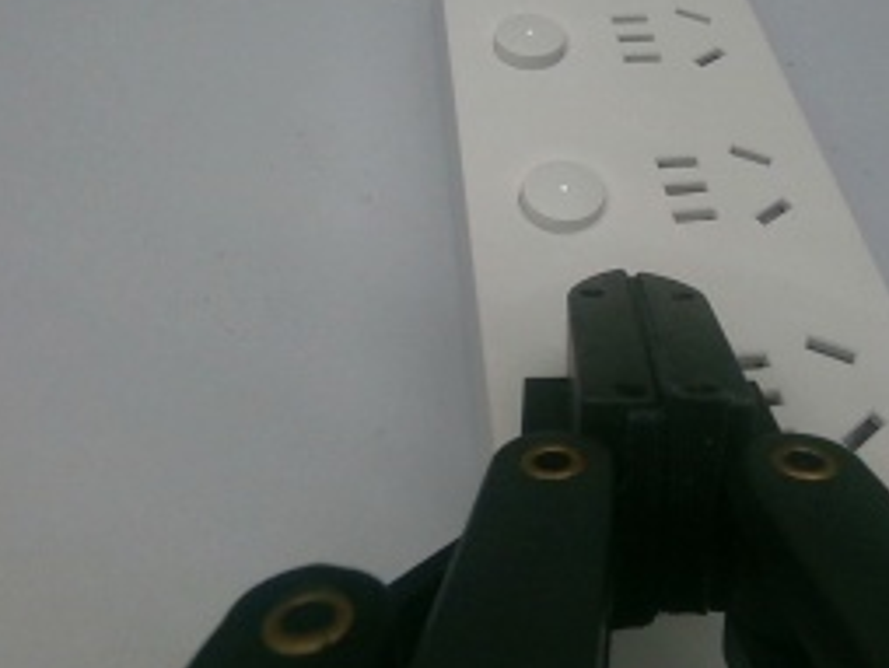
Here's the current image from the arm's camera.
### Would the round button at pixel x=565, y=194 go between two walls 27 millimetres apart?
yes

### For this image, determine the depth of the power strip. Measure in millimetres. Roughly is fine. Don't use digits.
one hundred forty millimetres

